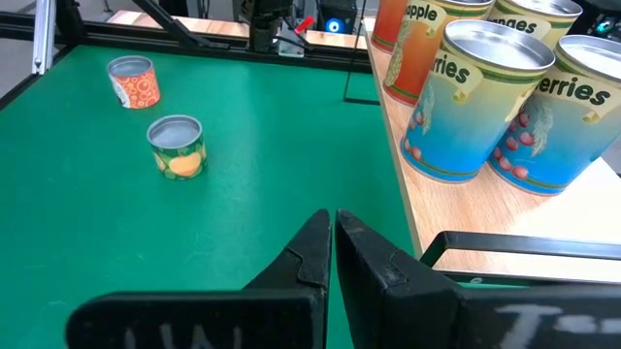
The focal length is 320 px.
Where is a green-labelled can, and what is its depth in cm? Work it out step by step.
Pixel: (176, 132)
Endpoints: (171, 115), (183, 179)
Apparent span = sqrt((183 - 171)**2 + (179 - 115)**2) = 65 px
True span ~ 8.3 cm
Depth = focal length * true span / apparent span = 320 * 8.3 / 65 = 40.9 cm
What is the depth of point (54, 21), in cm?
55.2
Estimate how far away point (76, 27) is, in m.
0.59
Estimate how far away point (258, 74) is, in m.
0.60
